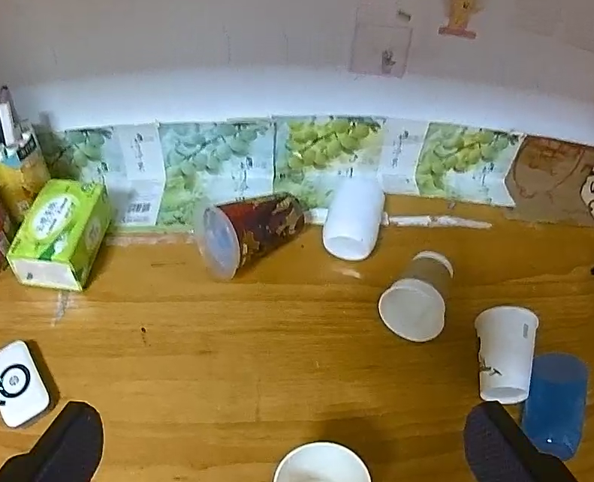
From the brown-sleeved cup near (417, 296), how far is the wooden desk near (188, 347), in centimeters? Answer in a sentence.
As the crow flies, the brown-sleeved cup near (417, 296) to the wooden desk near (188, 347) is 24.4 cm.
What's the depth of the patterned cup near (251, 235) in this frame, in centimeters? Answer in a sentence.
Along the camera's viewing axis, the patterned cup near (251, 235) is 49.8 cm out.
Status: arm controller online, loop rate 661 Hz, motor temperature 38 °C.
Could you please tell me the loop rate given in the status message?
It is 661 Hz.
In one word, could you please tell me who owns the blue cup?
Unknown
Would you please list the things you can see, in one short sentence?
I can see several cups, a green box, a white device with a black ring, and grape-printed paper along the back of a wooden surface.
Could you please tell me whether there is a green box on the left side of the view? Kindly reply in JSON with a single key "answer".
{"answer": "yes"}
